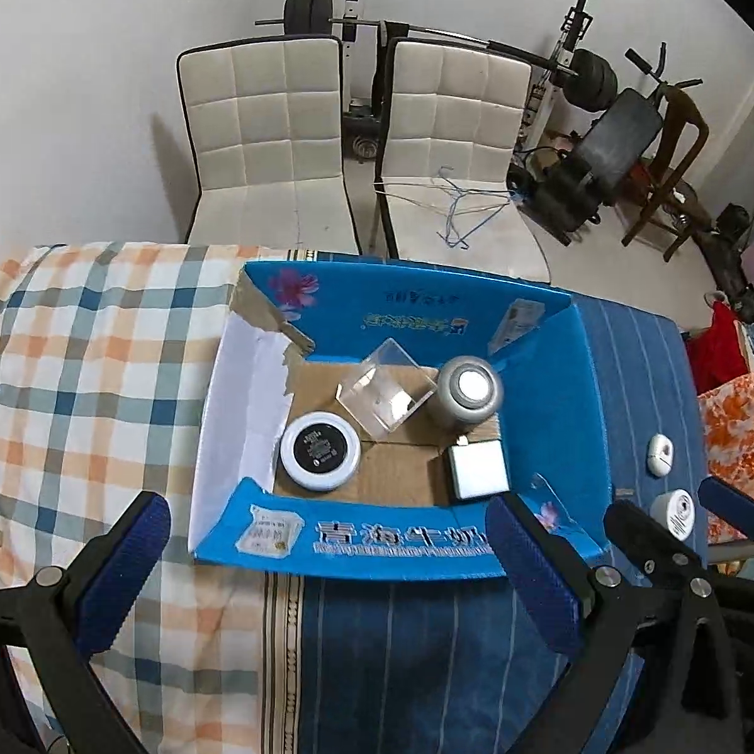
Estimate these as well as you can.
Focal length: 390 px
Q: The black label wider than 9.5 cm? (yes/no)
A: No
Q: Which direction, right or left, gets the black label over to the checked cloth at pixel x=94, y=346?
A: Left
